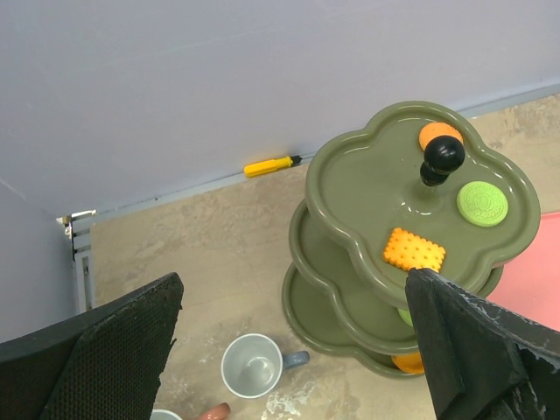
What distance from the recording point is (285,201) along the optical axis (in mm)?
616

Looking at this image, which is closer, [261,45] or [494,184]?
[494,184]

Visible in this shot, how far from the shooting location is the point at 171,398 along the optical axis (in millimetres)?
493

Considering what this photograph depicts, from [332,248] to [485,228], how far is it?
0.17 m

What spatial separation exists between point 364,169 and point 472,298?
248mm

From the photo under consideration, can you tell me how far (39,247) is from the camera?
57.2 cm

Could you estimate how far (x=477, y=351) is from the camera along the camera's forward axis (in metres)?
0.09

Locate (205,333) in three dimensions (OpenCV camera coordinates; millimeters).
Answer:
(-101, 171, 529)

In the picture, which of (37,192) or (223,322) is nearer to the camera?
(223,322)

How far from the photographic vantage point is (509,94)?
0.70 metres

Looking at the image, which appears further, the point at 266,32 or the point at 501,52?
the point at 501,52

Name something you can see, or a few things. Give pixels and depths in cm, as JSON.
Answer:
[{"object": "olive three-tier clover-shaped stand", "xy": [363, 175], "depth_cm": 33.9}]

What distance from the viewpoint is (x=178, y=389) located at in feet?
1.63

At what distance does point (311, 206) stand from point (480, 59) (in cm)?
48.9

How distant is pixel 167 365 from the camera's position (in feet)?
1.68

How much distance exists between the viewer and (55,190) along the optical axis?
0.59m

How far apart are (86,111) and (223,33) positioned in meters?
0.20

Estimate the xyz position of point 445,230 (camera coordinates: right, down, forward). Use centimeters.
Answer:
(14.3, 1.8, 31.0)
